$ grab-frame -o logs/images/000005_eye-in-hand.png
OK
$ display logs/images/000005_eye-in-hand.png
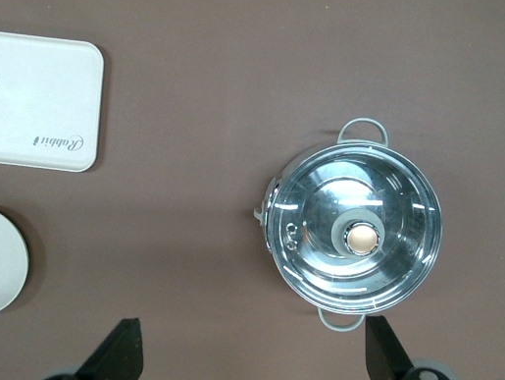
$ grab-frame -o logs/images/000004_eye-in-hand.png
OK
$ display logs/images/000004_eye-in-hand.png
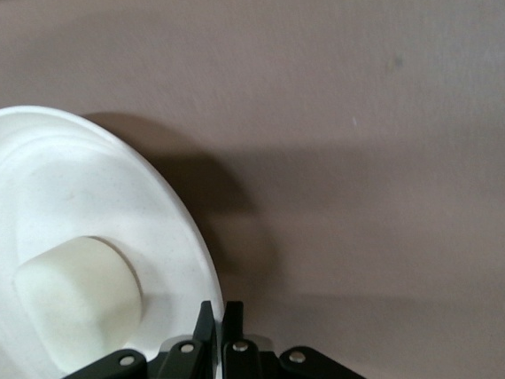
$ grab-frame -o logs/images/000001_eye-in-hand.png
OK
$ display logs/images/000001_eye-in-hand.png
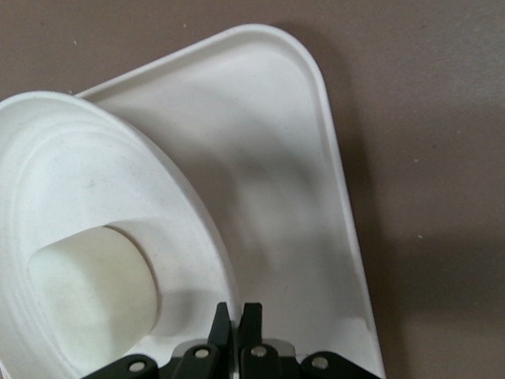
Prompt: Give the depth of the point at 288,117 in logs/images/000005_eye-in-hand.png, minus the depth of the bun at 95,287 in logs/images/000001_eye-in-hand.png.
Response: 48.7cm

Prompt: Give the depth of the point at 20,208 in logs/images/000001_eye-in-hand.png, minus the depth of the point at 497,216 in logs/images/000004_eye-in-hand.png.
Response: 6.5cm

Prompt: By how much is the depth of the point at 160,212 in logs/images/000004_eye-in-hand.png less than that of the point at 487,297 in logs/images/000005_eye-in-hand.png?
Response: 48.0cm

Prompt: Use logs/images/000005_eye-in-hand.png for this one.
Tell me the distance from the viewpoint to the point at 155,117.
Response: ~66.3cm

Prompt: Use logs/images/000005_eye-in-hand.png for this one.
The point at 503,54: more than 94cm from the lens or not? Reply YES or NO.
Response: NO

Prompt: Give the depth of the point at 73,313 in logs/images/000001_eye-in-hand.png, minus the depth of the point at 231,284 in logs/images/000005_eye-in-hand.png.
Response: -52.0cm

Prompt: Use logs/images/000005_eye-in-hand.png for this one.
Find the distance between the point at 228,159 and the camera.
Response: ~66.0cm

